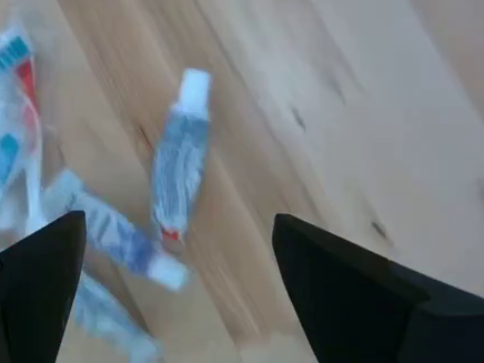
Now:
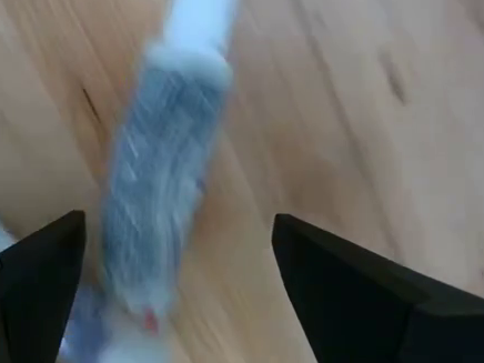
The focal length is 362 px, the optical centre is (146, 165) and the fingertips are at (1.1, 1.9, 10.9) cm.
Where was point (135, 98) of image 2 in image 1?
[166, 128]
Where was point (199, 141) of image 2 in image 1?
[198, 149]
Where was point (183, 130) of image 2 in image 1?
[190, 143]
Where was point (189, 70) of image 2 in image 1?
[191, 116]
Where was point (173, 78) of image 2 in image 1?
[184, 119]
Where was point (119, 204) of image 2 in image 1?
[159, 180]
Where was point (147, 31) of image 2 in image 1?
[170, 97]
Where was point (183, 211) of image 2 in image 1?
[191, 183]
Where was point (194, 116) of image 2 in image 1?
[195, 136]
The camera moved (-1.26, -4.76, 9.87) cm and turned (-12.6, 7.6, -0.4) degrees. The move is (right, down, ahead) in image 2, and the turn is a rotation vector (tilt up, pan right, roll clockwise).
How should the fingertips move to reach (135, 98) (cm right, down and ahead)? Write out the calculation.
Match in image 1: (166, 128)
Lens distortion: small
Corrected for the turn = (166, 128) rotated by (12.6, -7.6, 0.4) degrees = (118, 44)
Disparity in y = 44 − 98 = -54 px
Pixels from centre = 44 − 165 = -121 px
Depth = (focal length × move down − pixels from centre × move ahead) ÷ disparity = (362 × (-4.76) − (-121) × 9.87) ÷ (-54) = (-1723.12 − (-1194.27)) ÷ (-54) = -528.85 ÷ (-54) = 9.8 cm
Right of the camera = (x − centre x) × depth ÷ focal length = (135 − 146) × 9.8 ÷ 362 = -0.3 cm
Down from the camera = (y − centre y) × depth ÷ focal length = (98 − 165) × 9.8 ÷ 362 = -1.8 cm
From the fingertips = (right, down, depth) − fingertips = (-0.3, -1.8, 9.8) − (1.1, 1.9, 10.9) = (-1.4, -3.7, -1.1) cm
Between the fingers? no
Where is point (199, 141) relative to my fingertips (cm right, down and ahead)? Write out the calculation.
Match in image 1: (198, 149)
Lens distortion: small
Corrected for the turn = (198, 149) rotated by (12.6, -7.6, 0.4) degrees = (151, 68)
Disparity in y = 68 − 141 = -73 px
Pixels from centre = 68 − 165 = -97 px
Depth = (focal length × move down − pixels from centre × move ahead) ÷ disparity = (362 × (-4.76) − (-97) × 9.87) ÷ (-73) = (-1723.12 − (-957.39)) ÷ (-73) = -765.73 ÷ (-73) = 10.5 cm
Right of the camera = (x − centre x) × depth ÷ focal length = (199 − 146) × 10.5 ÷ 362 = 1.5 cm
Down from the camera = (y − centre y) × depth ÷ focal length = (141 − 165) × 10.5 ÷ 362 = -0.7 cm
From the fingertips = (right, down, depth) − fingertips = (1.5, -0.7, 10.5) − (1.1, 1.9, 10.9) = (0.4, -2.6, -0.4) cm
Between the fingers? no
